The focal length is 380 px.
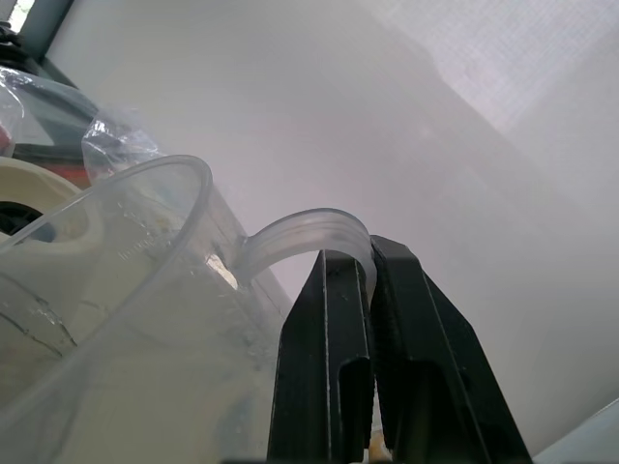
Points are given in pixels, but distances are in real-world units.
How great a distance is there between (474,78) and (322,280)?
51.3 centimetres

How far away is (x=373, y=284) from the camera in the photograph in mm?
80

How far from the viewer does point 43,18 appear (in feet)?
2.83

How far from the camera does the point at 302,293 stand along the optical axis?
7.5cm

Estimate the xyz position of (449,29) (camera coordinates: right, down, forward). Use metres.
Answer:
(0.190, -0.264, 0.493)

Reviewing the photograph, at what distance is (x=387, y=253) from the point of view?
0.08 m

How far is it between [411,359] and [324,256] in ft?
0.10

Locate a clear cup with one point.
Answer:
(127, 320)

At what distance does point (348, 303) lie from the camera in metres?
0.07

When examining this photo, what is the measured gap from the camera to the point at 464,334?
66 millimetres

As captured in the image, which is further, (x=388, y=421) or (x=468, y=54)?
(x=468, y=54)

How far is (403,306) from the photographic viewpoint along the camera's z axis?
0.07 metres

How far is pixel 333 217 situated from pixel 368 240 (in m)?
0.01

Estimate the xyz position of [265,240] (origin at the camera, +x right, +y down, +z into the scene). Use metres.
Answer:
(-0.010, 0.002, 0.095)

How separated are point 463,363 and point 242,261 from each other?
0.06 m

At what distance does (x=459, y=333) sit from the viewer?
2.62 inches
